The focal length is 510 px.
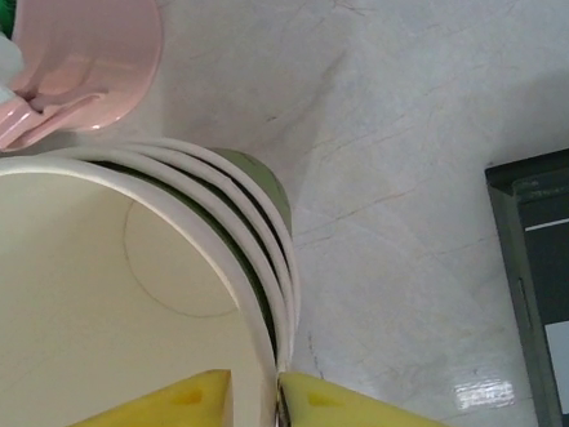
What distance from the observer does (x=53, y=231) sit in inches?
5.60

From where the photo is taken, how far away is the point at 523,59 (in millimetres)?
227

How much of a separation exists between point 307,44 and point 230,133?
5.5 centimetres

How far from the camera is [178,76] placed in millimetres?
242

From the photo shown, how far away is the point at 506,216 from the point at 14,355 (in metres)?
0.193

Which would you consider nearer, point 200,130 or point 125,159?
point 125,159

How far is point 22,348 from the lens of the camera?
136mm

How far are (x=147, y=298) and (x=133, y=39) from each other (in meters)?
0.107

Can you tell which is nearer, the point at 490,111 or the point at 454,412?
the point at 490,111

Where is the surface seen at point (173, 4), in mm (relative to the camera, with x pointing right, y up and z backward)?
(-53, 99, -235)

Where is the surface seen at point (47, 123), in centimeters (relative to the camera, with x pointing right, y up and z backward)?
(-8.7, 3.3, -17.9)

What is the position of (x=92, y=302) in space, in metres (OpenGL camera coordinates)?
(-0.064, -0.030, -0.164)

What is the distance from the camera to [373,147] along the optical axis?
241mm

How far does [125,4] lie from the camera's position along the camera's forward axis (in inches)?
7.86

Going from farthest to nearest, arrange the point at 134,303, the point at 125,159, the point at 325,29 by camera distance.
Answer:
the point at 325,29 → the point at 134,303 → the point at 125,159

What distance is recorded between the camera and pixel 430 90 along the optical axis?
0.765 feet

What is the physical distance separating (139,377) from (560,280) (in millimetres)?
162

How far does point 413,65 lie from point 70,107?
5.85 inches

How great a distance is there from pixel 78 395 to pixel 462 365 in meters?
0.189

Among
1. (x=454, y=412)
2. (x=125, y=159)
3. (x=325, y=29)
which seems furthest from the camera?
(x=454, y=412)

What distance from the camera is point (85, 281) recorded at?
0.533ft

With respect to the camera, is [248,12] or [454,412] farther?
[454,412]

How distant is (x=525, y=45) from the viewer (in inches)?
8.88
